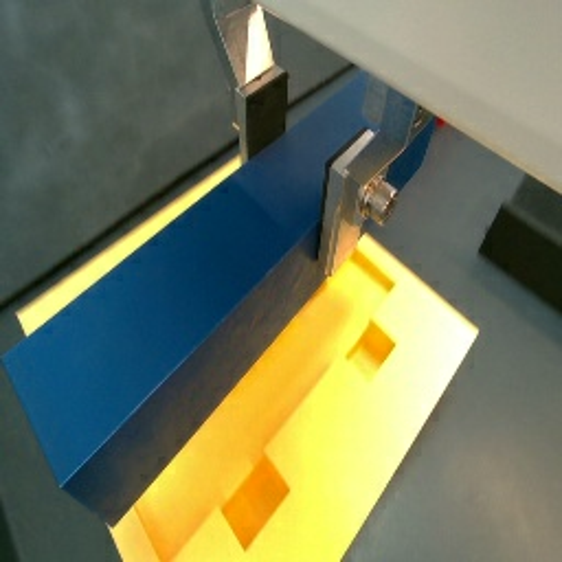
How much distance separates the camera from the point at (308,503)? 18.4 cm
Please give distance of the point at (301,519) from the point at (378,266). 15.0 cm
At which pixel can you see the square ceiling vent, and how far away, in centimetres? I'd need a view that shows the square ceiling vent, and this one doesn't.
